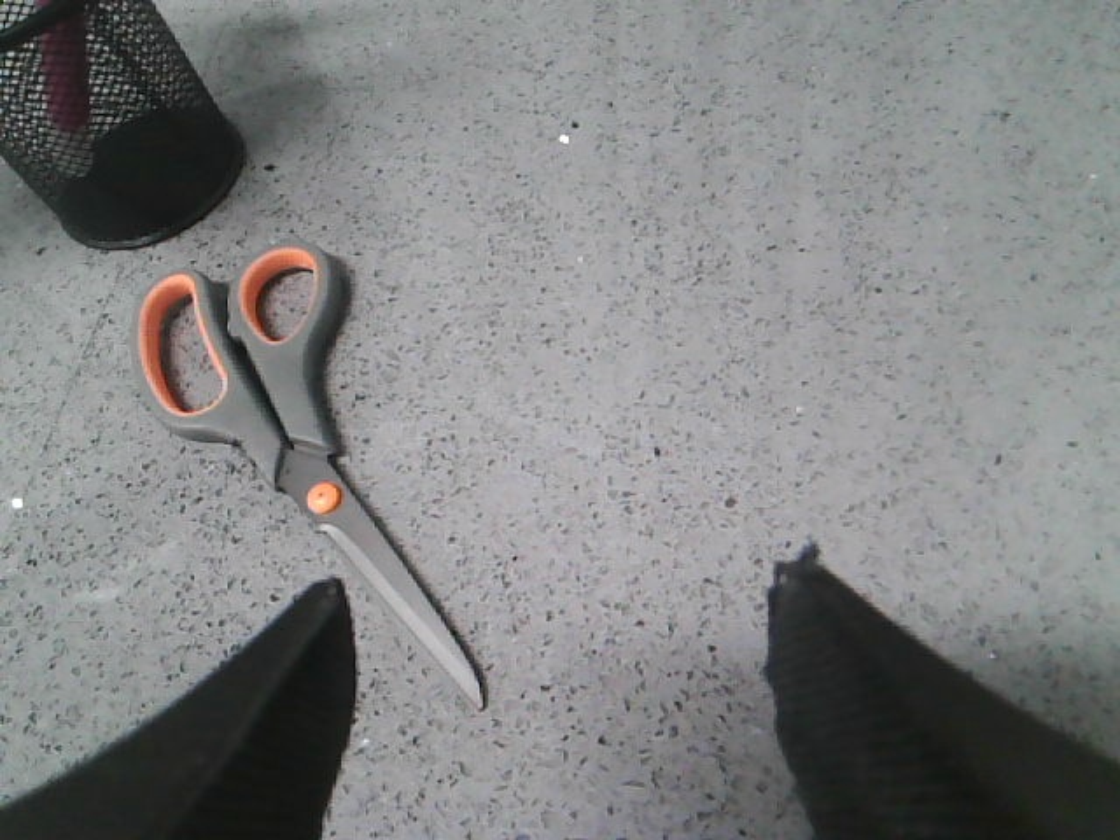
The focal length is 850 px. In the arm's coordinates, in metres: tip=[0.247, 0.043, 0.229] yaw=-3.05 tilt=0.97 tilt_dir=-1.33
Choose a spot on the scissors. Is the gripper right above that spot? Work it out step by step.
Scissors: pixel (263, 378)
Spot straight below the gripper: (673, 789)
Gap right in the image ≈ -0.126 m
Gap up in the image ≈ 0.134 m
Image right, in the arm's axes = (cos(yaw), sin(yaw)) = (cos(-3.05), sin(-3.05)) = (-0.996, -0.091)
Image up, in the arm's axes = (-sin(yaw), cos(yaw)) = (0.091, -0.996)
Move = gap right * image right + gap up * image up = -0.126 * (-0.996, -0.091) + 0.134 * (0.091, -0.996) = (0.138, -0.122) m
Goal = tip + move = (0.247, 0.043) + (0.138, -0.122) = (0.385, -0.079) m
Distance to move = sqrt(0.138^2 + (-0.122)^2) = 0.184 m
Lined up (within 0.02 m)? 0.184 >= 0.02, so no
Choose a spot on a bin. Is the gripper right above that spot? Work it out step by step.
Bin: pixel (123, 130)
Spot straight below the gripper: (673, 789)
Gap right in the image ≈ -0.181 m
Gap up in the image ≈ 0.235 m
Image right, in the arm's axes = (cos(yaw), sin(yaw)) = (cos(-3.05), sin(-3.05)) = (-0.996, -0.091)
Image up, in the arm's axes = (-sin(yaw), cos(yaw)) = (0.091, -0.996)
Move = gap right * image right + gap up * image up = -0.181 * (-0.996, -0.091) + 0.235 * (0.091, -0.996) = (0.202, -0.218) m
Goal = tip + move = (0.247, 0.043) + (0.202, -0.218) = (0.449, -0.175) m
Distance to move = sqrt(0.202^2 + (-0.218)^2) = 0.297 m
Lined up (within 0.02 m)? 0.297 >= 0.02, so no
